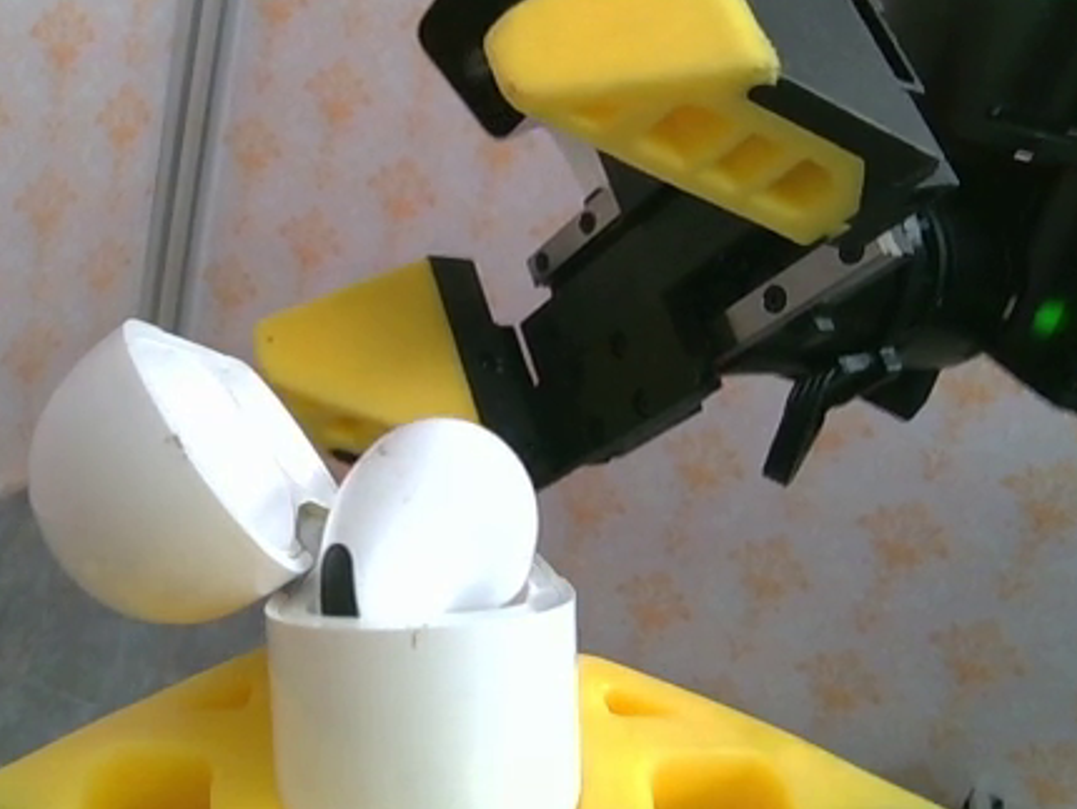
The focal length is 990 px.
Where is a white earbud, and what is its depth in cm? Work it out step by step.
Position in the image: (437, 507)
Edge pixels: (326, 522), (537, 522)
Size in pixels = 537 - 326 = 211 px
Actual size ≈ 1.5 cm
Distance from the camera = focal length × actual size / size in pixels = 990 × 1.5 / 211 = 7.0 cm
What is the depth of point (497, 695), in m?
0.058
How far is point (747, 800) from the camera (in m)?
0.068
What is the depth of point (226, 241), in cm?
85.6
